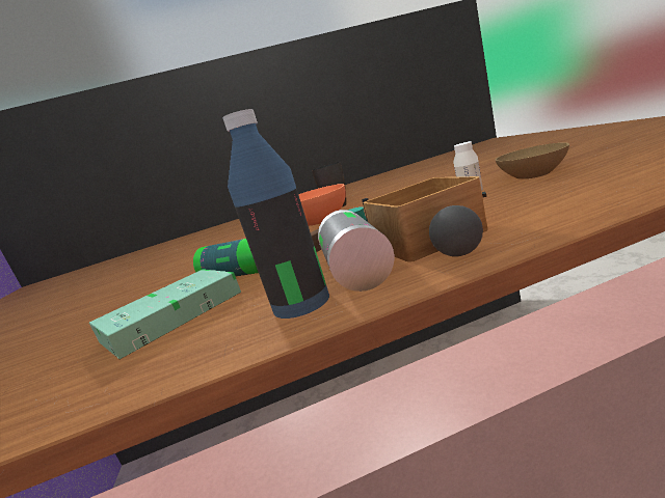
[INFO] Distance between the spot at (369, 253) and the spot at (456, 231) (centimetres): 9.3cm
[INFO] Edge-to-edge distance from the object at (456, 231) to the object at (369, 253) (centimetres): 4.8cm
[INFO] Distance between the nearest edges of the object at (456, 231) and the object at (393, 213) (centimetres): 0.4cm
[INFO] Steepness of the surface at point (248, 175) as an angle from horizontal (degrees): 65°
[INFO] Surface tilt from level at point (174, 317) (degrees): 90°
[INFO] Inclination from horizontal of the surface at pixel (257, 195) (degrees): 90°
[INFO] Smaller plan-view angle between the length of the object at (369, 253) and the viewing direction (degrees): 3°
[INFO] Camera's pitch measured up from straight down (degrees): 74°
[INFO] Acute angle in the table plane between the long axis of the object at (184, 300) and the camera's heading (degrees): 48°
